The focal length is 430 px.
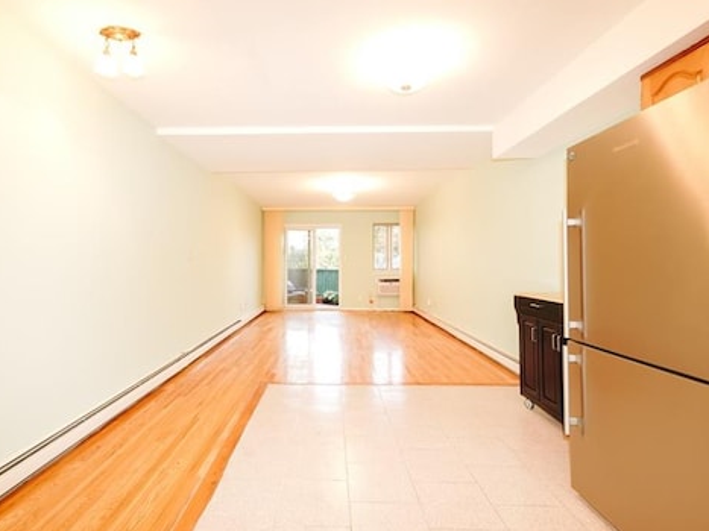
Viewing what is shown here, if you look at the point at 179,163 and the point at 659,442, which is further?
the point at 179,163

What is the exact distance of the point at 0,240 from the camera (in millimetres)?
1838

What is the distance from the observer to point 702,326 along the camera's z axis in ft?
4.60

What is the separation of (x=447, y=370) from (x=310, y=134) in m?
2.71

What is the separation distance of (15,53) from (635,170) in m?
2.75

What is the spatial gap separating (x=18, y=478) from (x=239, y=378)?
6.93ft

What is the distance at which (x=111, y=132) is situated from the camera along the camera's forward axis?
2822mm

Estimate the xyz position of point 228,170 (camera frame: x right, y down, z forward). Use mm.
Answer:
(-1518, -1138, 4943)

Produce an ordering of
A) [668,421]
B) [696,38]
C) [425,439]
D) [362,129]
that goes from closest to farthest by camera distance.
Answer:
[668,421], [696,38], [425,439], [362,129]

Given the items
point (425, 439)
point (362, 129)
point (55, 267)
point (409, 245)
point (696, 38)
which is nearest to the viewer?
point (696, 38)

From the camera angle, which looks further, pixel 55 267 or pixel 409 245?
pixel 409 245

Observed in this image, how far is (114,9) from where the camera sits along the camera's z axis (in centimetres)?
183

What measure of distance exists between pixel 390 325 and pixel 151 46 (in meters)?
6.14

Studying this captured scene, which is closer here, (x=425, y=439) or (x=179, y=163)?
(x=425, y=439)

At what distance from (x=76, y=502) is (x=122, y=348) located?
1.29 metres

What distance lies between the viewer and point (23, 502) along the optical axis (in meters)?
1.88

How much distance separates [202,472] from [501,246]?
372cm

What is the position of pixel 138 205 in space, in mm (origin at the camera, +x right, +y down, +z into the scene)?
(-1732, -482, 3262)

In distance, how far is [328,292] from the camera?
33.8 ft

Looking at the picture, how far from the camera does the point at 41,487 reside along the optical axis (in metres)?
2.01

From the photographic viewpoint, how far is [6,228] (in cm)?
187

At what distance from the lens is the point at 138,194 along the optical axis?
326 cm

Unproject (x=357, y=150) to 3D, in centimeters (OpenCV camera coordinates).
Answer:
(2, -112, 410)
